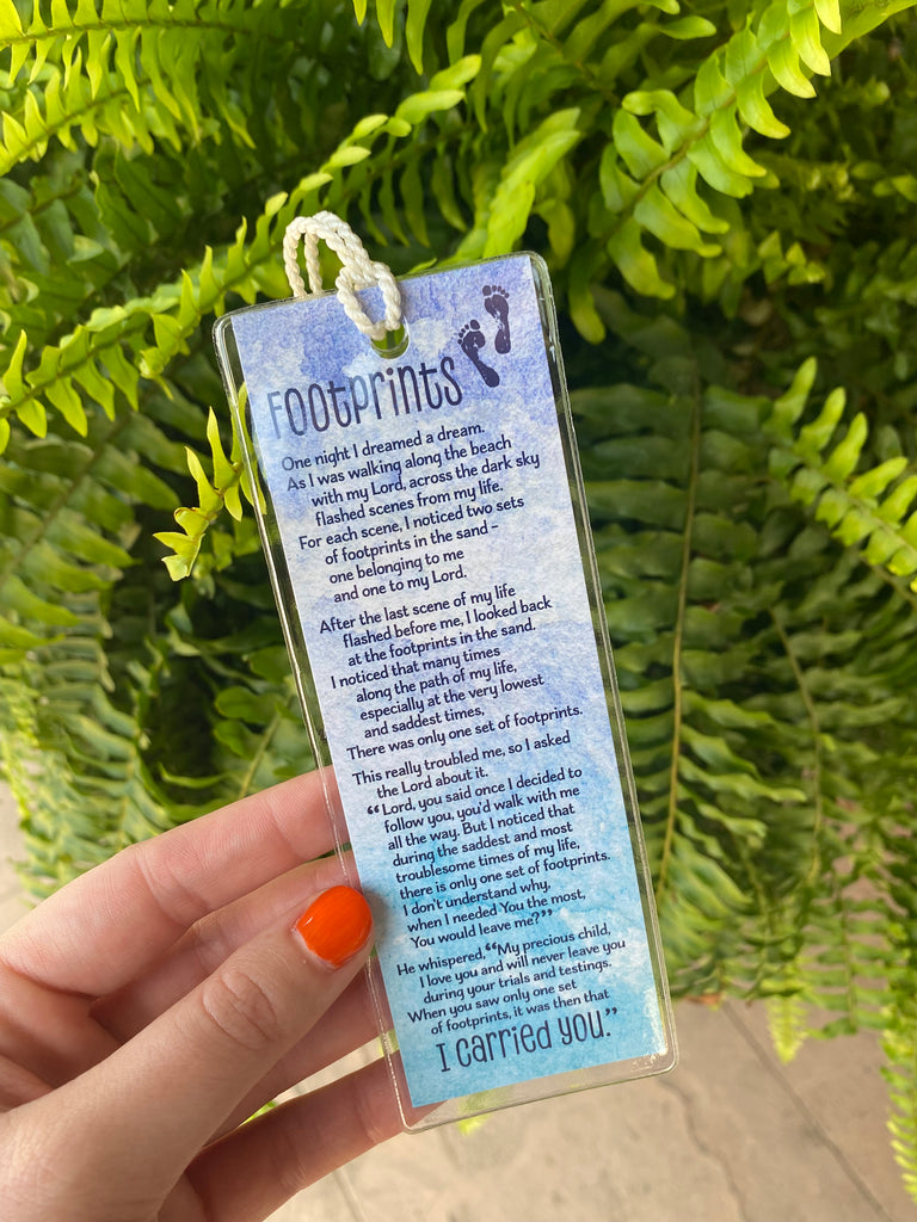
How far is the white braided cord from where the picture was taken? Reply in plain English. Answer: Its depth is about 24.3 centimeters.
